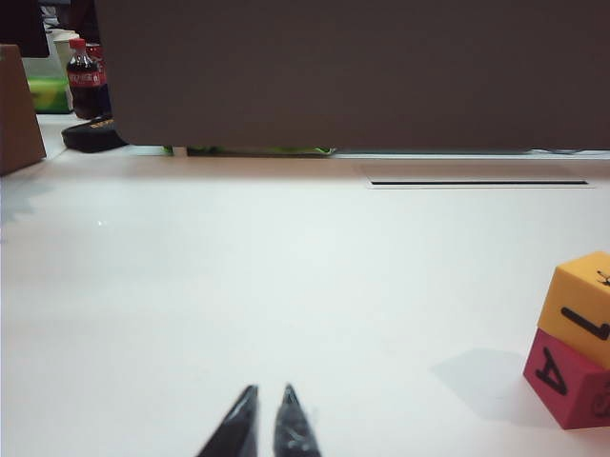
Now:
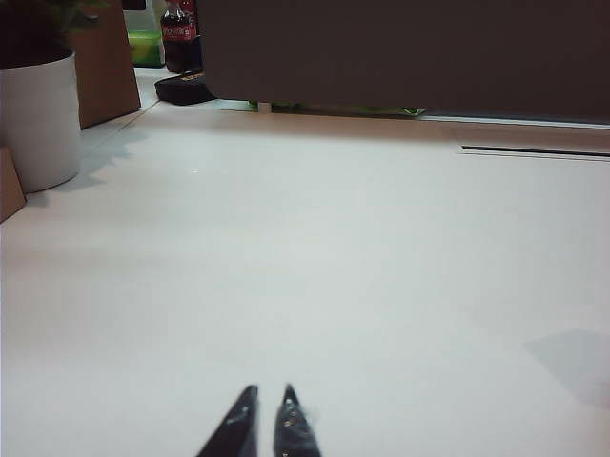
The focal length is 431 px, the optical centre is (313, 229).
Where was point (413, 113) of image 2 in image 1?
[326, 152]
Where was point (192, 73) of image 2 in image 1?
[101, 120]
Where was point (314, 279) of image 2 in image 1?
[234, 325]
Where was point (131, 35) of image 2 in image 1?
[33, 82]
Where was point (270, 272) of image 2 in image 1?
[189, 323]
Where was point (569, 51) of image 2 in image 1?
[457, 93]
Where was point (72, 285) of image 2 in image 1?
out of view
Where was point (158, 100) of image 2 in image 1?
[66, 148]
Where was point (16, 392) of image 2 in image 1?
out of view
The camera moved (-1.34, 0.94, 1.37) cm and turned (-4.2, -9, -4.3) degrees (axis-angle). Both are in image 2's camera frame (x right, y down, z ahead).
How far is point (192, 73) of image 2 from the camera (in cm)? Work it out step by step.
Match in image 1: (101, 120)
Lens distortion: small
With the camera's turn undone = (101, 120) rotated by (4.2, 9, 4.3) degrees = (185, 81)
Shift in y = 81 - 73 = 8 px, too small to triangulate
Depth by eye ~ 84.3 cm
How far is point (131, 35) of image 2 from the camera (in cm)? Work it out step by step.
Match in image 1: (33, 82)
Lens distortion: small
With the camera's turn undone = (33, 82) rotated by (4.2, 9, 4.3) degrees = (127, 42)
Shift in y = 42 - 35 = 7 px, too small to triangulate
Depth by eye ~ 97.6 cm
